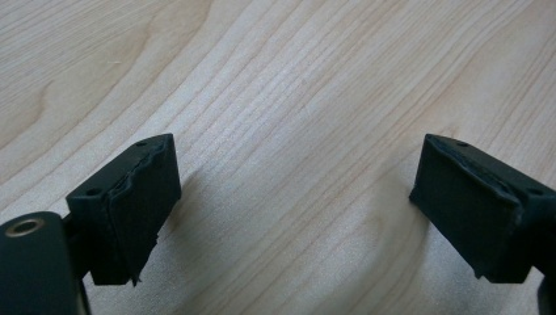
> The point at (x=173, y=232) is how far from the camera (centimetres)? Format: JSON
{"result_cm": 9.6}
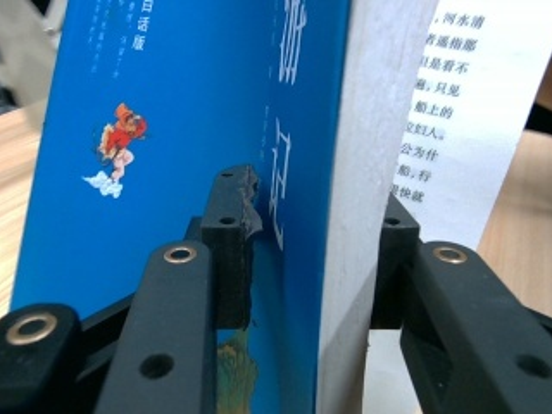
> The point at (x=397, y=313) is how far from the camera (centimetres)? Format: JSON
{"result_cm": 8.6}
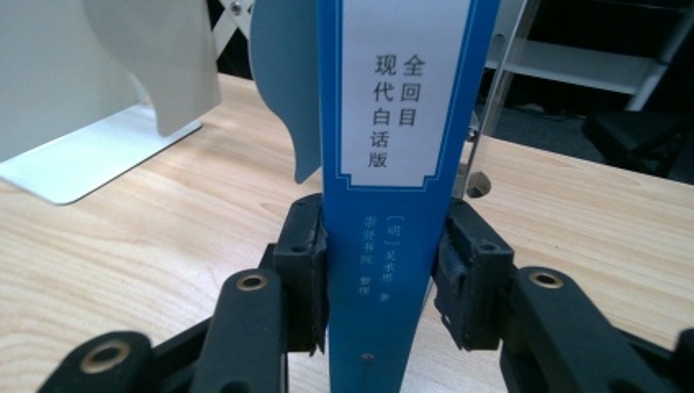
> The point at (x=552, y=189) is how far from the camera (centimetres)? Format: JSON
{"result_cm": 28.2}
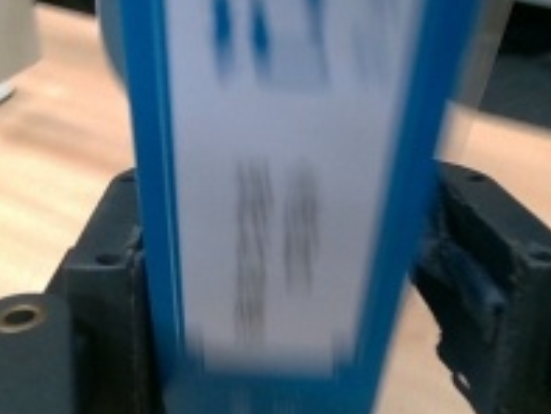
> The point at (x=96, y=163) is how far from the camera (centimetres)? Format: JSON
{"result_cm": 29.9}
